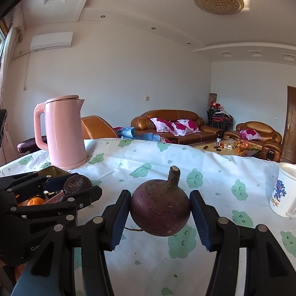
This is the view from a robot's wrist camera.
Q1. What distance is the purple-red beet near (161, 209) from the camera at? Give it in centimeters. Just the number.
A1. 9.1

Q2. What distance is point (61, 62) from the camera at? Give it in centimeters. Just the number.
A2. 175.8

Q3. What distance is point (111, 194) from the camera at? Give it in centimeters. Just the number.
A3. 28.2

